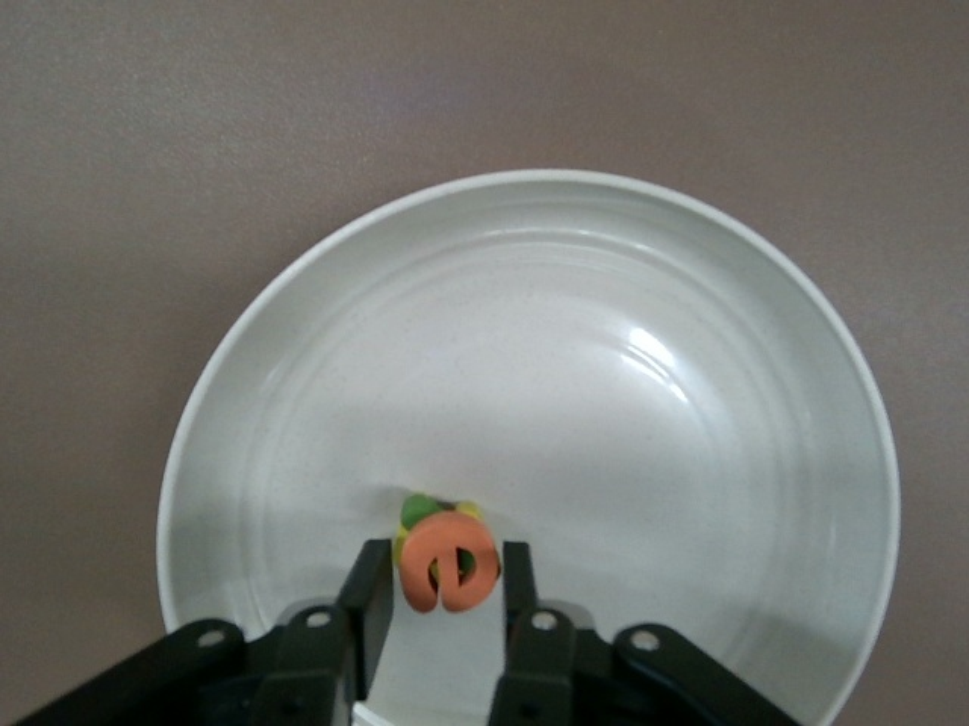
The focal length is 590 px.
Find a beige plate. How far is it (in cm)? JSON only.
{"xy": [606, 303], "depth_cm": 16.9}
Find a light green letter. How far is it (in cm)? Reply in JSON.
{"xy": [426, 510], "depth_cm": 16.2}
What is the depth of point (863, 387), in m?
0.16
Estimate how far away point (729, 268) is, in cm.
15.9
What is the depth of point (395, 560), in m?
0.16
